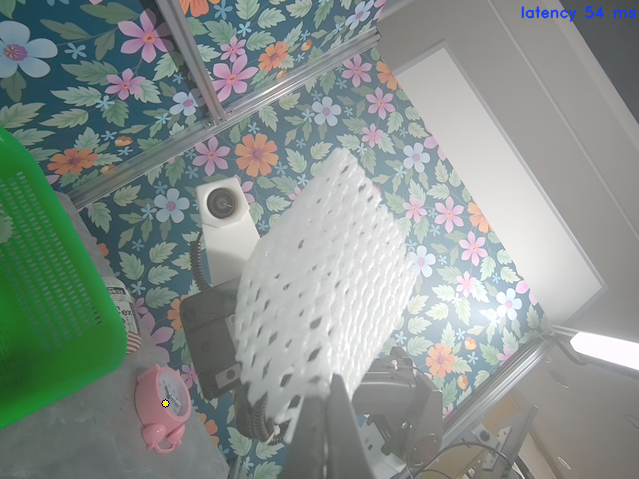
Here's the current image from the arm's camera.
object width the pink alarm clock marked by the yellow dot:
0.104 m.
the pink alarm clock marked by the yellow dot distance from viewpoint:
0.516 m.
